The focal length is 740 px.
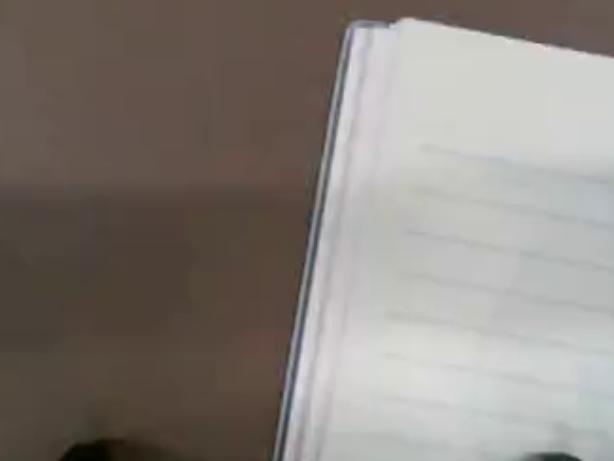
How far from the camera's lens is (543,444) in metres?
0.135

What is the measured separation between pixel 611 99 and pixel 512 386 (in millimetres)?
56

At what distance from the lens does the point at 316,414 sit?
14.1 cm

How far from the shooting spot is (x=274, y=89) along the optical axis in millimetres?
141

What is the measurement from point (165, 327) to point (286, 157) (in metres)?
0.041

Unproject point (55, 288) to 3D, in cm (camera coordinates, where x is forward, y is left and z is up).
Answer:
(14.9, 4.9, -1.1)

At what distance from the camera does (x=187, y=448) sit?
0.486 feet

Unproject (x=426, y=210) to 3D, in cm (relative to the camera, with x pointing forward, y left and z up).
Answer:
(13.5, -2.2, 0.4)

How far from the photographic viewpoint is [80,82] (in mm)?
145

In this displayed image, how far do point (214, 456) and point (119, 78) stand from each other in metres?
0.076

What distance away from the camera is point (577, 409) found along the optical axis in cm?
13.4

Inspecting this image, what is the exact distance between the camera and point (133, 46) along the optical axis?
14.3 centimetres

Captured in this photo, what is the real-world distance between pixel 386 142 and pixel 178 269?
0.155 feet

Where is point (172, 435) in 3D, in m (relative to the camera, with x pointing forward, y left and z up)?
(0.148, 0.026, -0.041)

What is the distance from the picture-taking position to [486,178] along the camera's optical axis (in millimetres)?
133

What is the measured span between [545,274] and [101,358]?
0.288 feet

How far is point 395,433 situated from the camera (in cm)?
13.9

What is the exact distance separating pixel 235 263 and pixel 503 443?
6.2 cm
